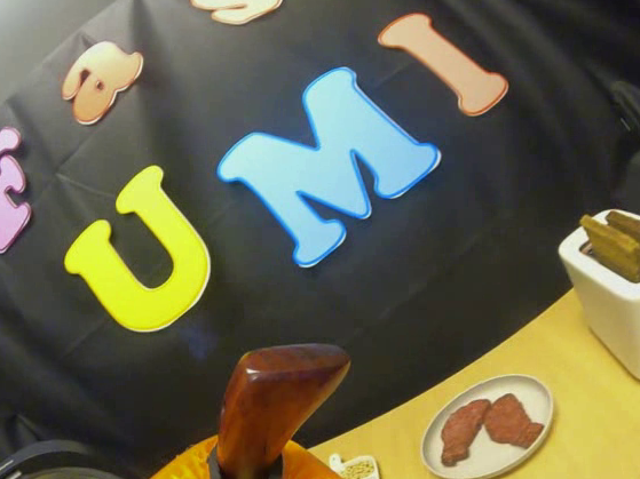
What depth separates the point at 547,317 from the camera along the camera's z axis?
1.927 feet

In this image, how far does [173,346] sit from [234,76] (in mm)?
715

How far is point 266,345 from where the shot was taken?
2.419 ft

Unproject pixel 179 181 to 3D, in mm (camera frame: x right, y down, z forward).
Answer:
(-298, -150, 750)

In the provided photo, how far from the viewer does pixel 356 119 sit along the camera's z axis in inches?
29.11

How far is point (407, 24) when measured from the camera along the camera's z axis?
29.10 inches

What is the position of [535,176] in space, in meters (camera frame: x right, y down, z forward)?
(0.499, -0.174, 0.728)

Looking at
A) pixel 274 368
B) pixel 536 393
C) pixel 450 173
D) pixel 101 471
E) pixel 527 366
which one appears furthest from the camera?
pixel 450 173

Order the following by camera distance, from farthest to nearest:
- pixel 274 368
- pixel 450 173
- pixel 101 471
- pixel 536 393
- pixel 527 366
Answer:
1. pixel 450 173
2. pixel 527 366
3. pixel 536 393
4. pixel 101 471
5. pixel 274 368

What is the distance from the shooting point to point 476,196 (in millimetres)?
731

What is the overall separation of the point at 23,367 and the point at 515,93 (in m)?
1.53

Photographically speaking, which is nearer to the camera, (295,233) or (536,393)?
(536,393)

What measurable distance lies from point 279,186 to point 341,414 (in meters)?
0.58

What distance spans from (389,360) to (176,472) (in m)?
0.71

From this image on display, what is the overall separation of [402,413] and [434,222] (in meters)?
0.43

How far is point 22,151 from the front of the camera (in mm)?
778

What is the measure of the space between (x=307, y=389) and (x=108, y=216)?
2.724ft

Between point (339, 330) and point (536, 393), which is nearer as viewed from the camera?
point (536, 393)

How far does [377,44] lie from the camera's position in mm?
743

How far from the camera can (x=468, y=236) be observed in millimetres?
732

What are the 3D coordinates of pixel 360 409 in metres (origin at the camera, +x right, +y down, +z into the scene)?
(0.104, 0.421, 0.736)

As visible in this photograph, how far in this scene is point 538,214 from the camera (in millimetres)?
729

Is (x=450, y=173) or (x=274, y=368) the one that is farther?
(x=450, y=173)
